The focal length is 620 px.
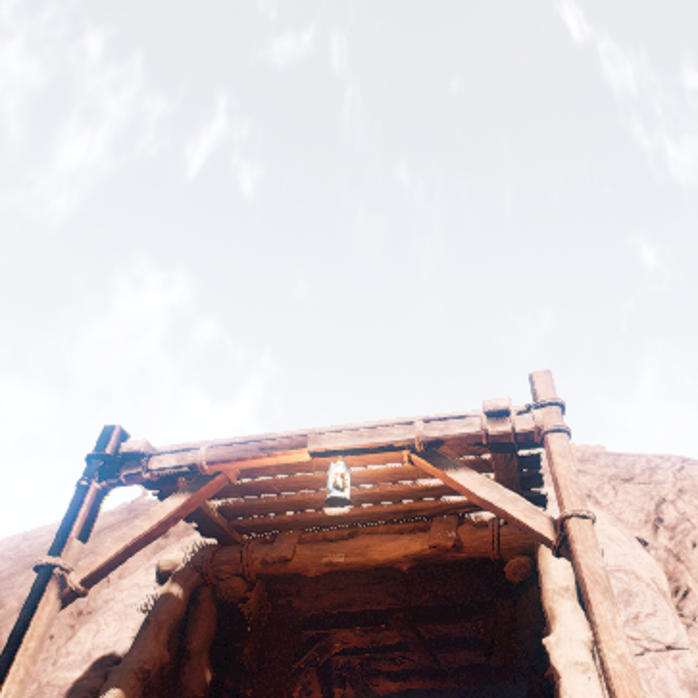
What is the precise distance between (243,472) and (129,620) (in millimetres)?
2546

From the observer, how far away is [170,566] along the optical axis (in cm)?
830

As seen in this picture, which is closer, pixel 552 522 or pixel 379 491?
pixel 552 522

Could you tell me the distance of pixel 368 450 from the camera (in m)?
6.00

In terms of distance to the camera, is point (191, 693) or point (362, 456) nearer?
point (362, 456)

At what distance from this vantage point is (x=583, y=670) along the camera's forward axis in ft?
16.9

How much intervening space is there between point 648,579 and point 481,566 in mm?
2242

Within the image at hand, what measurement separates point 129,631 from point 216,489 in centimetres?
259

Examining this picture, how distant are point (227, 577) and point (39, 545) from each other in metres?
7.03

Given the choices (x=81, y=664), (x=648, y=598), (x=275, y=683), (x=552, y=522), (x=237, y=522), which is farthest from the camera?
(x=275, y=683)

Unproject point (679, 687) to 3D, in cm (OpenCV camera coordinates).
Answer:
(304, 316, 493)

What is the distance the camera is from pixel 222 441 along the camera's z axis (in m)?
6.76

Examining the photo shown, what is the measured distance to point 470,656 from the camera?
39.1 ft

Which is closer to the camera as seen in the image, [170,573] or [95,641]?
[95,641]

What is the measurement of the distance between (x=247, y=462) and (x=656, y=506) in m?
5.80

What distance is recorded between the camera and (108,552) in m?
6.22

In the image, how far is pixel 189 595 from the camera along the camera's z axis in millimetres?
7933

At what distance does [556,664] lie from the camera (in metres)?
5.36

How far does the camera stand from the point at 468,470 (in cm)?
566

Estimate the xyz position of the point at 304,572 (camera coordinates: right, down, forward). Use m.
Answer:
(-0.54, 2.94, 7.76)

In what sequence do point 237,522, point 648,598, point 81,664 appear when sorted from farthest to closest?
point 237,522 > point 81,664 > point 648,598

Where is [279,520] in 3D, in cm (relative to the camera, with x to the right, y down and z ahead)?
(-86, 230, 794)

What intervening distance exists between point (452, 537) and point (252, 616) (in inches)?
109
